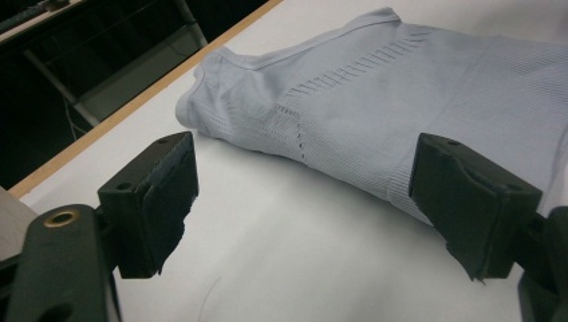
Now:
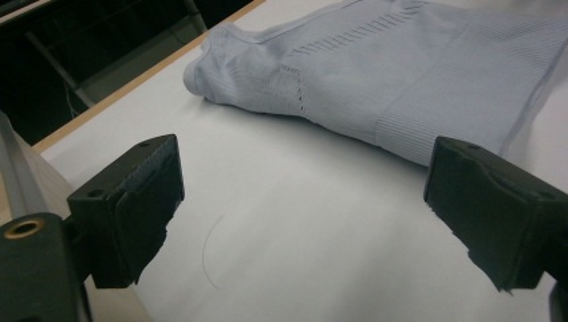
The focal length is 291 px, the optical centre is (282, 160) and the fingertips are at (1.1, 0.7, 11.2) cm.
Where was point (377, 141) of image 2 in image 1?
[387, 198]
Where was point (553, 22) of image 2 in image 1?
out of view
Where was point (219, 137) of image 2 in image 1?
[214, 178]
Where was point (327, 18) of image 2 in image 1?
[327, 47]
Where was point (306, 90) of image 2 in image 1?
[306, 137]
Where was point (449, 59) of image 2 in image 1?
[464, 97]
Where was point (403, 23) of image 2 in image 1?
[411, 53]
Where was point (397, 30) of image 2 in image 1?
[404, 61]
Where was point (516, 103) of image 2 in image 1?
[545, 152]
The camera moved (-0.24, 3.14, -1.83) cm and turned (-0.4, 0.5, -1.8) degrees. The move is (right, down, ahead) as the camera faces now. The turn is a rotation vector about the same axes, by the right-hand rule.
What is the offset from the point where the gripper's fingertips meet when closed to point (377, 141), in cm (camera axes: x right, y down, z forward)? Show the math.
Same point in image 1: (387, 198)
Lens distortion: small
Corrected for the turn = (387, 198) rotated by (0.4, -0.5, 1.8) degrees = (383, 199)
Shift in y = 199 - 141 = 58 px
Pixels from centre = 199 - 160 = 39 px
Depth = (focal length * move down - pixels from centre * move ahead) / shift = (291 * 3.14 - 39 * (-1.83)) / 58 = (913.74 - (-71.37)) / 58 = 985.11 / 58 = 17.0 cm
Right of the camera = (x - centre x) * depth / focal length = (377 - 282) * 17.0 / 291 = 5.5 cm
Down from the camera = (y - centre y) * depth / focal length = (141 - 160) * 17.0 / 291 = -1.1 cm
From the fingertips = (right, down, depth) - fingertips = (5.5, -1.1, 17.0) - (1.1, 0.7, 11.2) = (4.4, -1.8, 5.8) cm
Is that point where the fingertips would close? no
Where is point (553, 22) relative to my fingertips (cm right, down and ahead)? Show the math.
Same point in image 1: out of view, so can't triangulate
Depth by eye: about 19.2 cm
Right of the camera: about 18.0 cm
Down from the camera: about -9.2 cm
From the fingertips = (right, down, depth) - fingertips = (18.0, -9.2, 19.2) - (1.1, 0.7, 11.2) = (16.9, -9.9, 8.0) cm
Is that point where the fingertips would close? no
